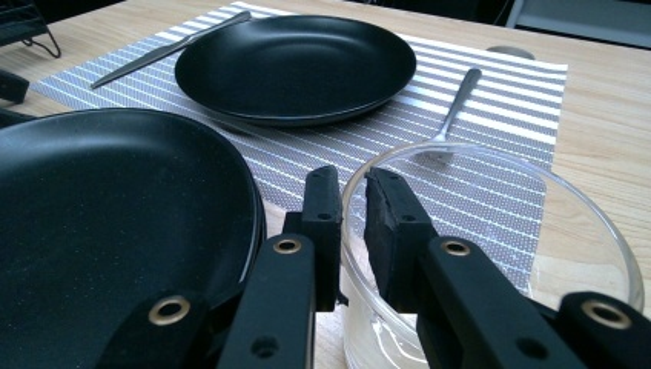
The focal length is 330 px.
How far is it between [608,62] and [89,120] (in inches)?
18.71

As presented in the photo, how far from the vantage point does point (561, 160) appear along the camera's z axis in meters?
0.234

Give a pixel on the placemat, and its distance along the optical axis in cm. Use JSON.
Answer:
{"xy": [492, 116], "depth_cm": 27.4}

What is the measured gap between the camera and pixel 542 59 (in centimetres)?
35.1

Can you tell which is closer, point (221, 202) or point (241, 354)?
point (241, 354)

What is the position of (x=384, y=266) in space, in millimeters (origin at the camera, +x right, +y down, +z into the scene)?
(15, 21, 84)

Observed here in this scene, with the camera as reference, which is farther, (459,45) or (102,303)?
(459,45)

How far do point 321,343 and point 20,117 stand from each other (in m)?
0.257

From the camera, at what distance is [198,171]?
0.633ft

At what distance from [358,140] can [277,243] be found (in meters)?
0.188

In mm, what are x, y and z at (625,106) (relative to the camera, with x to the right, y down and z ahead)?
(257, -66, 283)

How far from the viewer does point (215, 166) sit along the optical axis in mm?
188

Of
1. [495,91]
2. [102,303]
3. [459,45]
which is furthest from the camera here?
[459,45]

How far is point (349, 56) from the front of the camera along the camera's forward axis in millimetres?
335

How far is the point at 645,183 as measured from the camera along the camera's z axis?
0.217m

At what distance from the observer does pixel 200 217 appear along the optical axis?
0.173 meters

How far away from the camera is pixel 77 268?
15.6 cm

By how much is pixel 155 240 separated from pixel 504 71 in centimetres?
34.2

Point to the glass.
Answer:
(492,231)
